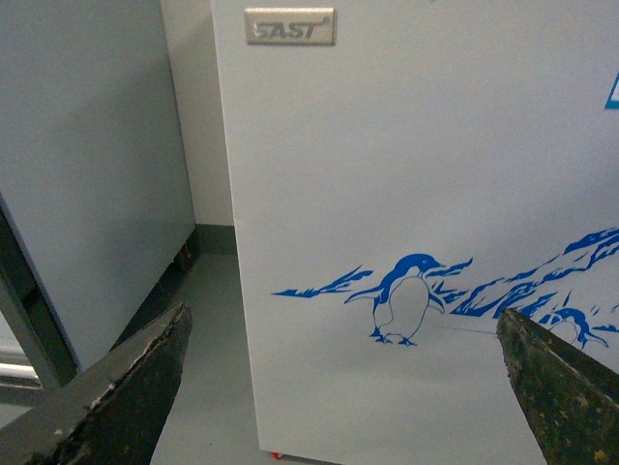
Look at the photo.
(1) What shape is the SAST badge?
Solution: A wide rectangle
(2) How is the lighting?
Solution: The lighting is rather dim, with a cool tone.
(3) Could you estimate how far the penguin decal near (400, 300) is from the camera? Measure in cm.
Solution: Approx. 41.2 cm.
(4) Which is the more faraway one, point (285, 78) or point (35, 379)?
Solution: Point (35, 379).
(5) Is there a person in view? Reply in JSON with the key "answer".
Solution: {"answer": "no"}
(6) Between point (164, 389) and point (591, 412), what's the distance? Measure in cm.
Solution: Approx. 8.6 cm.
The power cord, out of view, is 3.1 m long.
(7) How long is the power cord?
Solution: 3.1 m
